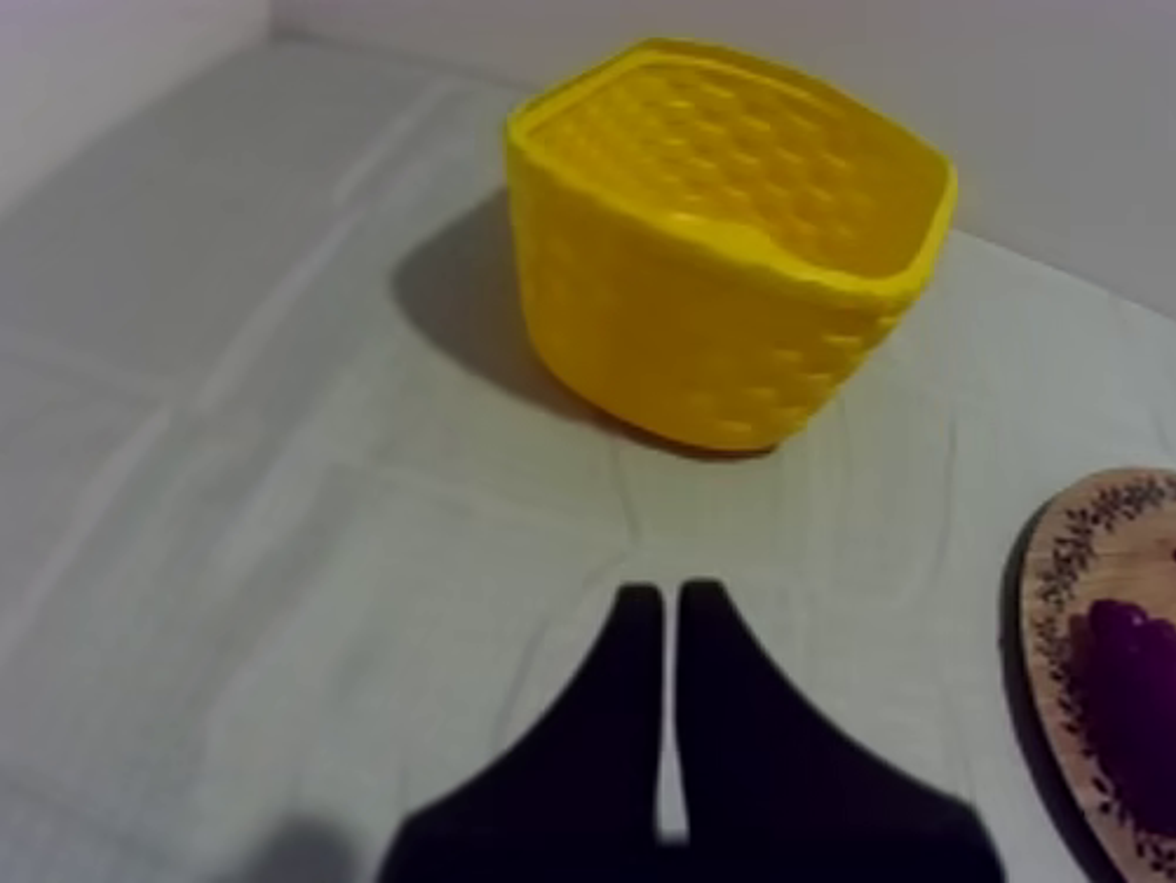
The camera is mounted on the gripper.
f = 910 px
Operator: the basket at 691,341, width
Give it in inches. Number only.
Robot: 7.2
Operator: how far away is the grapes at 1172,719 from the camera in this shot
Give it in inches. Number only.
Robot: 12.2
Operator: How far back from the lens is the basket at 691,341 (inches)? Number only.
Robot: 14.2
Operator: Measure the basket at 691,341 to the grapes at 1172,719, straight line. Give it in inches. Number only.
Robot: 9.8
